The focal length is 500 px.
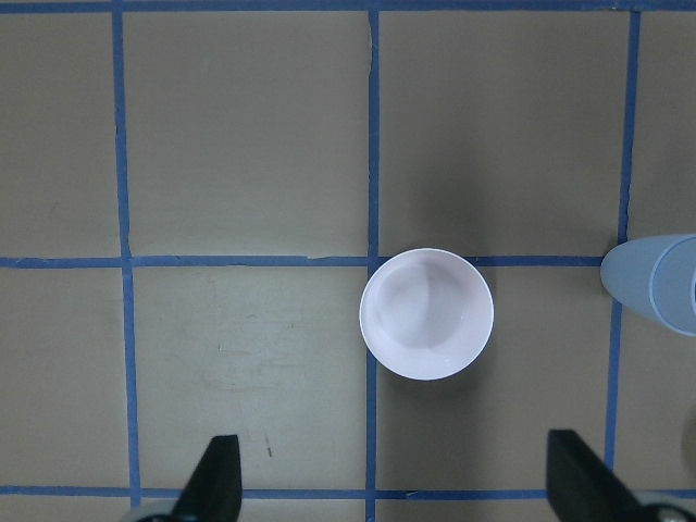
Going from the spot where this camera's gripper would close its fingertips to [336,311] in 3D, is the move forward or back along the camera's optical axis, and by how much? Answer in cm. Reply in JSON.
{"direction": "forward", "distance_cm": 33.3}

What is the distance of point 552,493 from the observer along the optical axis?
14.2 centimetres

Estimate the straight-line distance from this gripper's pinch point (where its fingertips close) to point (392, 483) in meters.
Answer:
0.388

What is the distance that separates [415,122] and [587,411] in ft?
1.087

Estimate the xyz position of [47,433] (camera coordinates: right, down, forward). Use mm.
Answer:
(-306, 172, 507)

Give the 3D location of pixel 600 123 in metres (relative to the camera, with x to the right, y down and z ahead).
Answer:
(0.235, -0.132, 0.474)

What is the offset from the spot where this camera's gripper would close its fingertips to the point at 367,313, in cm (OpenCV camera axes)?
(0.3, -1.0, 30.9)

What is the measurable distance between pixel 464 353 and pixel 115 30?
441 millimetres

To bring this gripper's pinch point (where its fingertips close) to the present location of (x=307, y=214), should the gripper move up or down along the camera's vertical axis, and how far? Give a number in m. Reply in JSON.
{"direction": "up", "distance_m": 0.104}

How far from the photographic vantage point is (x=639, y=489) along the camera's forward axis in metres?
0.508

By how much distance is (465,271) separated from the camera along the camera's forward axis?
454 mm

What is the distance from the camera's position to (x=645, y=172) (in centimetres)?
47.9

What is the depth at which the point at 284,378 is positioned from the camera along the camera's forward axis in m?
0.500

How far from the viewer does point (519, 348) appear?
1.626ft

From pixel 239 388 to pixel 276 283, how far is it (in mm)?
113

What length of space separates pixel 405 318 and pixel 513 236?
0.131 m

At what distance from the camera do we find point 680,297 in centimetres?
37.5

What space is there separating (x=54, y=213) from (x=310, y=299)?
26.0 centimetres

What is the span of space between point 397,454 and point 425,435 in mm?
34

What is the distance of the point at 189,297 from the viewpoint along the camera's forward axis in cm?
49.3

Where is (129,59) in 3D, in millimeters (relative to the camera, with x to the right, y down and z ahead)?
(-207, -191, 472)

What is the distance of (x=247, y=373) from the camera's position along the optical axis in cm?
50.0
